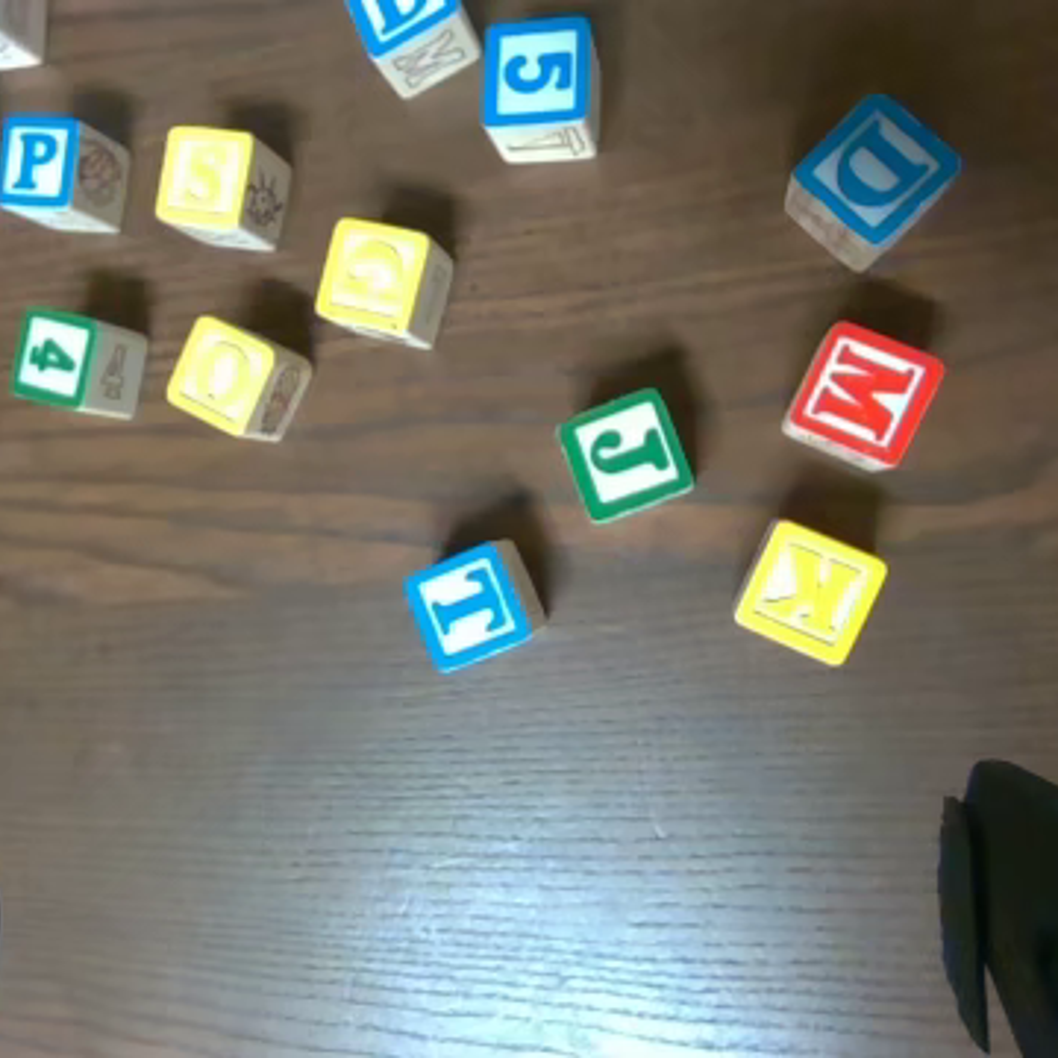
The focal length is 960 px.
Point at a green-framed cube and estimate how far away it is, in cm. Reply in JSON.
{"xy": [621, 451], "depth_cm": 26.4}
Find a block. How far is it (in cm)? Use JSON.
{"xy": [877, 174], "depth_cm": 24.6}
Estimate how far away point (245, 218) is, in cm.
30.0
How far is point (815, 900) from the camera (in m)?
0.279
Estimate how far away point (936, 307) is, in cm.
27.0
